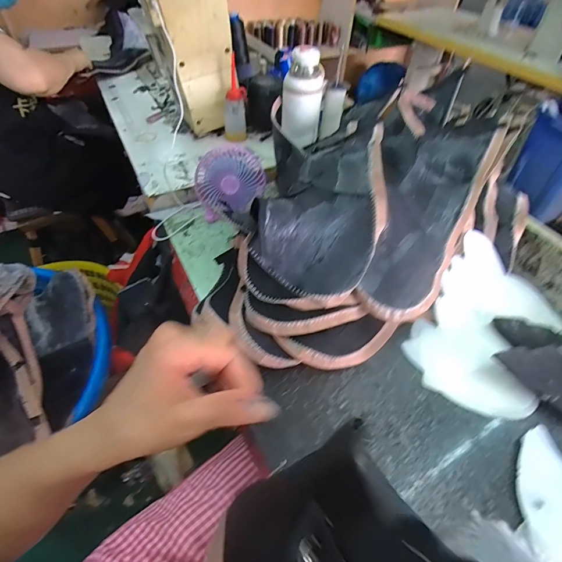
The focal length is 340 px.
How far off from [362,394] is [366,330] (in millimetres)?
87

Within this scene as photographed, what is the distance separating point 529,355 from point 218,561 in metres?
0.425

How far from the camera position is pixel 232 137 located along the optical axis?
0.857 m

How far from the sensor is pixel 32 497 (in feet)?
0.734

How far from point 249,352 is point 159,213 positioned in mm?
402

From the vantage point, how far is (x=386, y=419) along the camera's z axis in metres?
0.407

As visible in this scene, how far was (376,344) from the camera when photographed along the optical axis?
465mm

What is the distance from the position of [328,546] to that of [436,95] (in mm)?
788

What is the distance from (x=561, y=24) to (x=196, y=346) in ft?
6.044

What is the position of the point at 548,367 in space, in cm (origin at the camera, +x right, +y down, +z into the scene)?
(33.5, 10.8, 42.6)

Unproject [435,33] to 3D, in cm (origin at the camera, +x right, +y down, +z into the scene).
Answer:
(85.1, -136.4, 187.5)

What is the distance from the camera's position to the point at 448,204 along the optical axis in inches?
21.26

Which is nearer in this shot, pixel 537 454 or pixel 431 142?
pixel 537 454

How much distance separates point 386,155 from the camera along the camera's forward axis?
65.4 centimetres

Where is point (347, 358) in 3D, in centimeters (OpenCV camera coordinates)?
(8.6, 9.9, 43.9)

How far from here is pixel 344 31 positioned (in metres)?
1.878

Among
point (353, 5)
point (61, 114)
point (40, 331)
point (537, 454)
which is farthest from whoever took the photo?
point (353, 5)

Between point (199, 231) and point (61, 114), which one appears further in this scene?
point (61, 114)

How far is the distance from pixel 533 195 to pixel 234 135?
3.990ft

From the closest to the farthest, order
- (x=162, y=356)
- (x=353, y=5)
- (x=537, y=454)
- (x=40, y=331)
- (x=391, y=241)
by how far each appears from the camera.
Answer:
(x=162, y=356) → (x=537, y=454) → (x=391, y=241) → (x=40, y=331) → (x=353, y=5)

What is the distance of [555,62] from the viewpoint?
1.340m

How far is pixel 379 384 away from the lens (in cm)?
43.8
